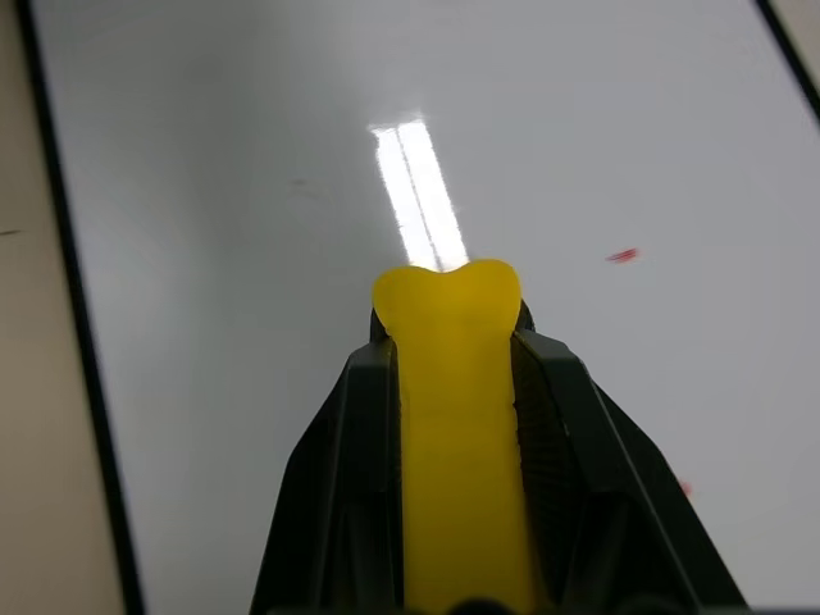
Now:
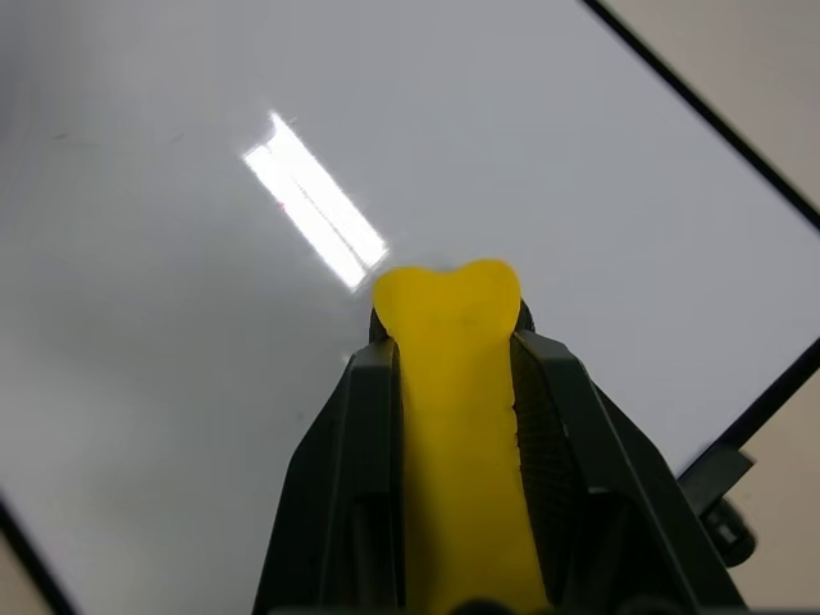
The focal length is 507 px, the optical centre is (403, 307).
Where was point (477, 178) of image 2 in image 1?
[667, 327]
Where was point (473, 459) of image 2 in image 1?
moved
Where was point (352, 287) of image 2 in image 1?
hidden
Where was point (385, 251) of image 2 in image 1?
hidden
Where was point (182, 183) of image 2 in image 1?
[372, 228]
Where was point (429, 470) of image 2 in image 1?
moved
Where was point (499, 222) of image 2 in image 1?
[674, 382]
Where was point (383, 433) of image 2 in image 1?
on the gripper
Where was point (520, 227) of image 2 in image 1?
[695, 396]
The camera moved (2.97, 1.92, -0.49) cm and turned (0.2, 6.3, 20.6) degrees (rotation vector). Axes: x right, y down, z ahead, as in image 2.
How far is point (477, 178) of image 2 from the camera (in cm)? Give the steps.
Same point in image 1: (667, 327)
Lens distortion: small
With the camera's turn undone = (667, 327) rotated by (-0.2, -6.3, -20.6) degrees = (592, 248)
Parallax in x = 592 - 477 = 115 px
Pixels from centre = 592 - 403 = 189 px
Depth = (focal length * move right - pixels from centre * move ahead) / parallax = (507 * 2.97 - 189 * (-0.49)) / 115 = (1505.79 - (-92.61)) / 115 = 1598.4 / 115 = 13.9 cm
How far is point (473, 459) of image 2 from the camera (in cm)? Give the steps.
Same point in image 1: it moved, so can't triangulate
Depth ~ 8.6 cm
